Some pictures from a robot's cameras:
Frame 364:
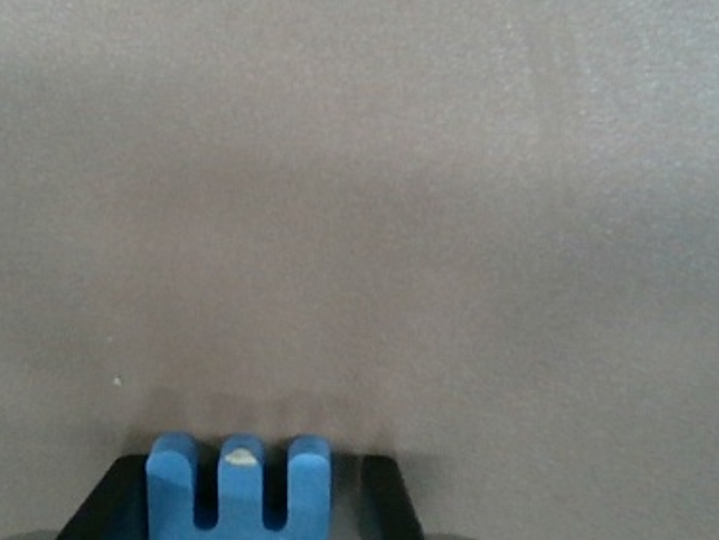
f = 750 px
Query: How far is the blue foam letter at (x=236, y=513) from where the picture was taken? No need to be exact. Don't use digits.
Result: One hundred forty-four millimetres.
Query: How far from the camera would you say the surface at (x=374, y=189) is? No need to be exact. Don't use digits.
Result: One hundred forty-two millimetres.
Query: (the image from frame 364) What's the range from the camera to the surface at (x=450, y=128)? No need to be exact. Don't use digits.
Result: One hundred forty millimetres.
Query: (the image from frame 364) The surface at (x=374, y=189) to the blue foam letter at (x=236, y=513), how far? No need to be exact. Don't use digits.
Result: Sixty-eight millimetres.
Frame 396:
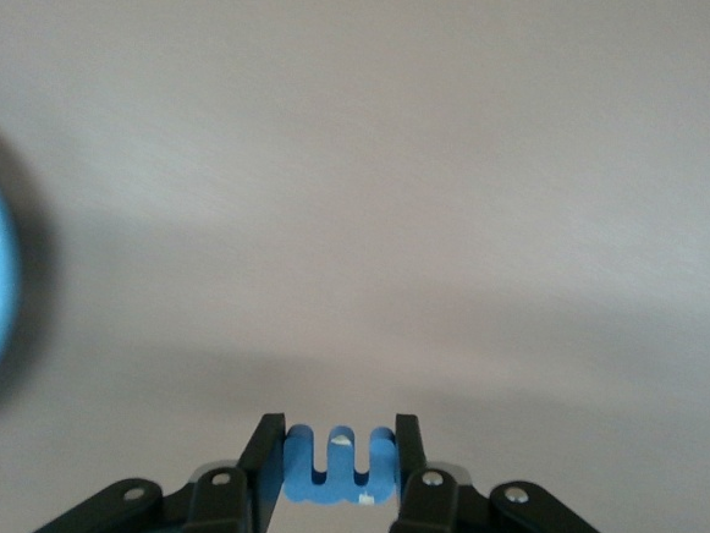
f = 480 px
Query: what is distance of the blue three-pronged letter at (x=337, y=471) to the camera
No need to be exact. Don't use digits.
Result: One hundred forty-three millimetres.
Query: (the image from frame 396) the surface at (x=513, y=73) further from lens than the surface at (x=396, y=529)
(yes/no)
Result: Yes.
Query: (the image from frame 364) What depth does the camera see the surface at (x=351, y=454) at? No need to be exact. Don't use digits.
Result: One hundred fifty-four millimetres.
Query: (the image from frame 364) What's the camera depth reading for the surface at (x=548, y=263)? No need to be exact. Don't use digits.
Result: One hundred forty-eight millimetres.
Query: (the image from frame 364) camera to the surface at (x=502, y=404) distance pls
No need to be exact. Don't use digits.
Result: One hundred fifty-four millimetres.
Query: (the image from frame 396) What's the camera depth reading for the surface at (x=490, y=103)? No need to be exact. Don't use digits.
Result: Two hundred forty-four millimetres.
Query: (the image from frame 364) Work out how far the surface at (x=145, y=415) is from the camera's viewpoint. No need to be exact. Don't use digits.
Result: One hundred forty-nine millimetres.
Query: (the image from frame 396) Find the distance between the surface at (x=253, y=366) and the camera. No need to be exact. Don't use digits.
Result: Two hundred fifty-six millimetres.
